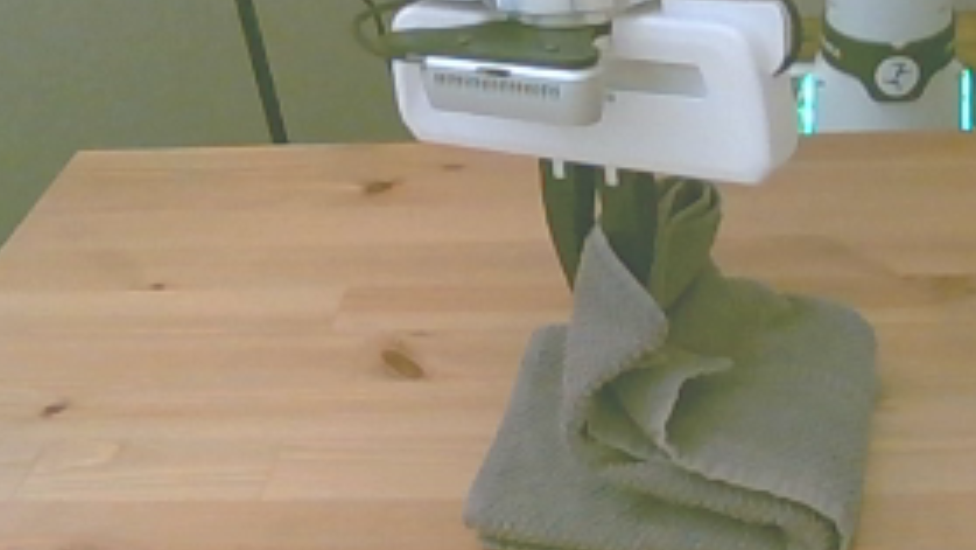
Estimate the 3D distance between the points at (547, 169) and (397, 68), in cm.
8.8
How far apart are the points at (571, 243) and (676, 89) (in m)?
0.11
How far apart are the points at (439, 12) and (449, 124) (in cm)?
6.2
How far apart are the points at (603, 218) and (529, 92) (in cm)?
7.0
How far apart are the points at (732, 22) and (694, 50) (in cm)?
2.1
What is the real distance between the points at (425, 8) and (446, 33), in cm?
1.9
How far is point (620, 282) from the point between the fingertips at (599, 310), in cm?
2.1
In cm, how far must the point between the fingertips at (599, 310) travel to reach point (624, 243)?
4.3
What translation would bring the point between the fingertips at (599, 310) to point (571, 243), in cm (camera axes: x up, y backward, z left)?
3.4, 2.5, 1.2
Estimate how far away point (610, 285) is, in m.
0.68
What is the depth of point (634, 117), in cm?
61.9
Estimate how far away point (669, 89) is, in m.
0.60
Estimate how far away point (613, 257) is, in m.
0.67
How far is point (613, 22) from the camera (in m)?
0.60
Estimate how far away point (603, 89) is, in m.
0.62
